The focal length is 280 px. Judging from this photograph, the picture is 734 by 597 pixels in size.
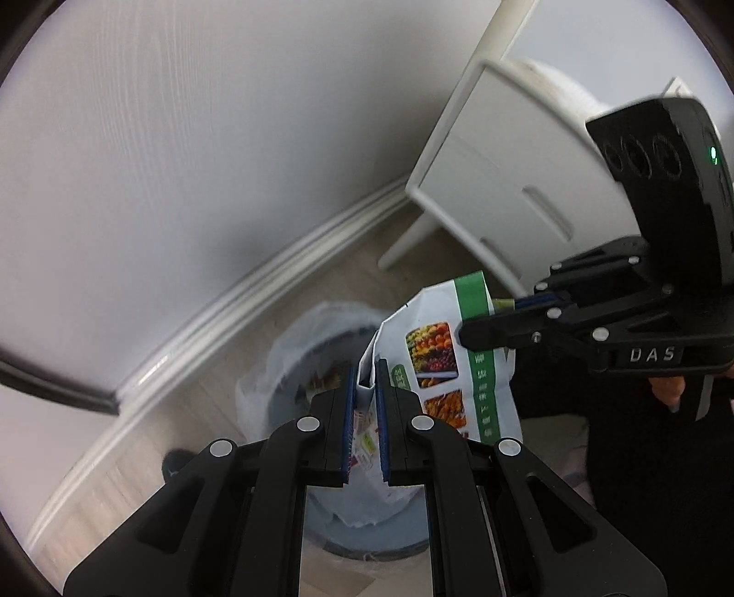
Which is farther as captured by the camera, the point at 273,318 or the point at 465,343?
the point at 273,318

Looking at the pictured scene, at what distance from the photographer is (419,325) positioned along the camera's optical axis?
139 millimetres

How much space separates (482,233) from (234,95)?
0.37m

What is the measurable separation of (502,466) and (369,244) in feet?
2.24

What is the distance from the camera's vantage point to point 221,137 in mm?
215

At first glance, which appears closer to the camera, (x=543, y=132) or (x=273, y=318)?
(x=543, y=132)

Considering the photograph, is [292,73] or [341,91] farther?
[341,91]

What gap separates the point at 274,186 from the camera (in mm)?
346

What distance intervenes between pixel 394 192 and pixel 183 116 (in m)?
0.58

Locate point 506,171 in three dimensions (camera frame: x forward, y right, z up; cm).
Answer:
(30.7, 18.4, 16.6)

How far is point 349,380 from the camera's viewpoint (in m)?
0.10

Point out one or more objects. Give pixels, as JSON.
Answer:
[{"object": "thin translucent liner", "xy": [293, 348]}]

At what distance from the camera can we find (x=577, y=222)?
10.72 inches

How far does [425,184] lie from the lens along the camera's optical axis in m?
0.41

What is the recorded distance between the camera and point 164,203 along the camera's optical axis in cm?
21.6

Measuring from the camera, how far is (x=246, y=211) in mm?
341

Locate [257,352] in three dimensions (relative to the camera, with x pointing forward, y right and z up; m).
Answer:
(0.529, -0.215, -0.108)

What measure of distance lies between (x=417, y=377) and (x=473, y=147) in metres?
0.32
